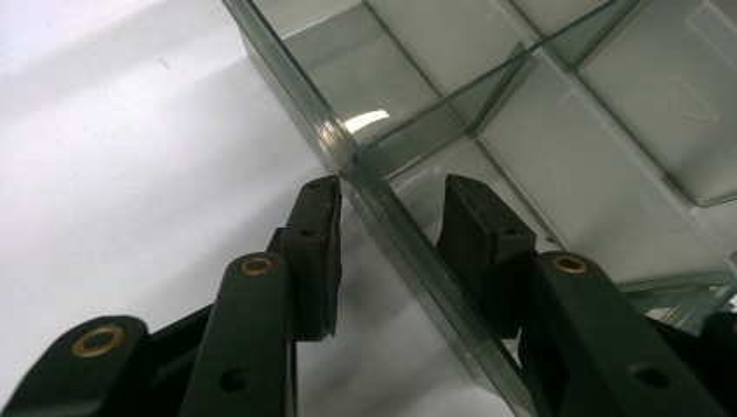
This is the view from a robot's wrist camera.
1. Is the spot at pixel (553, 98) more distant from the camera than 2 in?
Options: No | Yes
Yes
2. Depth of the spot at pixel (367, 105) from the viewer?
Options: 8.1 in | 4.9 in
4.9 in
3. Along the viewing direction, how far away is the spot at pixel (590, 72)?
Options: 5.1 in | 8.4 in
5.1 in
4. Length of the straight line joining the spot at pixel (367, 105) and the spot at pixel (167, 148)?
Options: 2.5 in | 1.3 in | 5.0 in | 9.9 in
2.5 in
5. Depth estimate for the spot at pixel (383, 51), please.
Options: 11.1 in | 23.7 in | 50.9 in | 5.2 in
5.2 in
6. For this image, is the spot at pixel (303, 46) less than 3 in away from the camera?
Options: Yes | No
No
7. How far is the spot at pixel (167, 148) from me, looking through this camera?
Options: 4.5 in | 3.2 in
4.5 in
